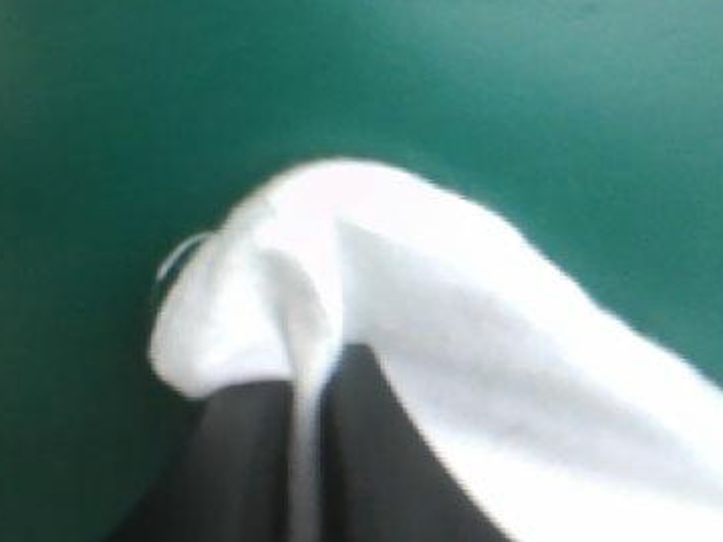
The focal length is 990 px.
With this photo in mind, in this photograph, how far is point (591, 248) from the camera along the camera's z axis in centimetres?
11.8

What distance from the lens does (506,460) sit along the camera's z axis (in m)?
0.123

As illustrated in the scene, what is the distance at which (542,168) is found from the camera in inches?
4.44

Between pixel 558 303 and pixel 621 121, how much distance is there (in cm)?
2.1

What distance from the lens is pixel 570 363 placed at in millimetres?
116

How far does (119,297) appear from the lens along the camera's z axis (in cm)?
11.4

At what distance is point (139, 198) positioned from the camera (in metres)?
0.109

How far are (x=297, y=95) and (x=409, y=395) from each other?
38 mm

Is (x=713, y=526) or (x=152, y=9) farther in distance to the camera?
(x=713, y=526)

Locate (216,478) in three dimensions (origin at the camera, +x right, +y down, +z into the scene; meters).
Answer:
(-0.012, 0.018, 0.088)

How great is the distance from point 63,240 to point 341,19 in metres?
0.040

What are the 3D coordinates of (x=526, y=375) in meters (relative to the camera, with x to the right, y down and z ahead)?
(0.019, 0.012, 0.117)

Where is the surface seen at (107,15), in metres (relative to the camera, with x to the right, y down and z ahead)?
(-0.026, -0.026, 0.099)

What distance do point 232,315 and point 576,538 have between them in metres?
0.052

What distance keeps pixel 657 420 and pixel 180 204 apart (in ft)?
0.196

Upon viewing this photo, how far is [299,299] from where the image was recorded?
10.9 cm

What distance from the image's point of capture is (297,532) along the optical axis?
10.7cm

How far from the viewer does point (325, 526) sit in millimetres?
106

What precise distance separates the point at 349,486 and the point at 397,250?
0.030 m
